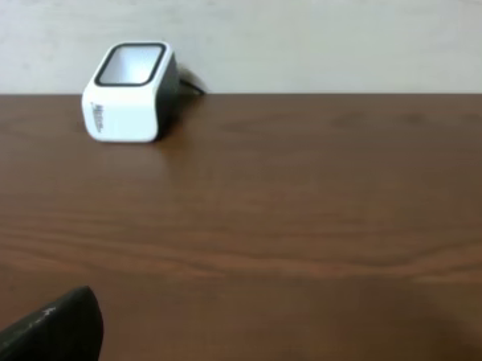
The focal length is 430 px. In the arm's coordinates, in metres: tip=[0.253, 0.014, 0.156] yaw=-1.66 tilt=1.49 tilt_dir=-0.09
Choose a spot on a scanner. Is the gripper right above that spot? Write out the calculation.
Scanner: at (131, 90)
Where the gripper would land: below the image
Gap right in the image ≈ -0.192 m
Gap up in the image ≈ 0.371 m
Image right, in the arm's axes = (cos(yaw), sin(yaw)) = (cos(-1.66), sin(-1.66)) = (-0.089, -0.996)
Image up, in the arm's axes = (-sin(yaw), cos(yaw)) = (0.996, -0.089)
Move = gap right × image right + gap up × image up = -0.192 × (-0.089, -0.996) + 0.371 × (0.996, -0.089) = (0.387, 0.158) m
New position = tip + move = (0.253, 0.014) + (0.387, 0.158) = (0.640, 0.172) m
Length of the move = √(0.387² + 0.158²) = 0.418 m
Lined up (within 0.02 m)? 0.418 ≥ 0.02, so no
